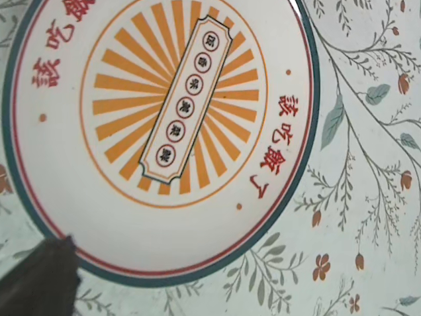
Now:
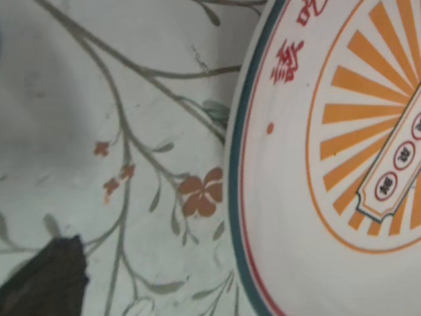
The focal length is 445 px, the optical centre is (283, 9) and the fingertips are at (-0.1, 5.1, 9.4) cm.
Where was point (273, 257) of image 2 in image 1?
[68, 214]
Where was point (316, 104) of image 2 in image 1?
[84, 101]
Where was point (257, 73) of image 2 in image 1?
[14, 79]
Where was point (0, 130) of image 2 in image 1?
out of view
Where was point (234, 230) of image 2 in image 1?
[21, 192]
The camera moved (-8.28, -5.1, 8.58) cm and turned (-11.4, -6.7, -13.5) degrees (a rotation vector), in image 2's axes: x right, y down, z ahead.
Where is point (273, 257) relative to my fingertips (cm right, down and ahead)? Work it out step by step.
Match in image 1: (68, 214)
Lens distortion: small
Corrected for the turn = (68, 214) rotated by (11.4, 6.7, 13.5) degrees = (111, 65)
Shift in y = 65 - 257 = -192 px
Pixels from centre = 65 - 9 = 56 px
Depth = (focal length * move down - pixels from centre * move ahead) / shift = (445 * (-5.1) - 56 * 8.58) / (-192) = (-2269.5 - 480.48) / (-192) = -2749.98 / (-192) = 14.3 cm
Right of the camera ~ -0.3 cm
Down from the camera ~ 7.5 cm
Offset = (right, down, depth) - fingertips = (-0.3, 7.5, 14.3) - (-0.1, 5.1, 9.4) = (-0.2, 2.4, 4.9) cm
Is that point where the fingertips would close? no
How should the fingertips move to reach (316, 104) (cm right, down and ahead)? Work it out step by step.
Match in image 1: (84, 101)
Lens distortion: small
Corrected for the turn = (84, 101) rotated by (11.4, 6.7, 13.5) degrees = (140, -30)
Shift in x = 140 - 316 = -176 px
Pixels from centre = 140 - 283 = -143 px
Depth = (focal length * move right - pixels from centre * move ahead) / shift = (445 * (-8.28) - (-143) * 8.58) / (-176) = (-3684.6 - (-1226.94)) / (-176) = -2457.66 / (-176) = 14.0 cm
Right of the camera ~ 1.1 cm
Down from the camera ~ 2.8 cm
Offset = (right, down, depth) - fingertips = (1.1, 2.8, 14.0) - (-0.1, 5.1, 9.4) = (1.2, -2.3, 4.6) cm
Is that point where the fingertips would close? no
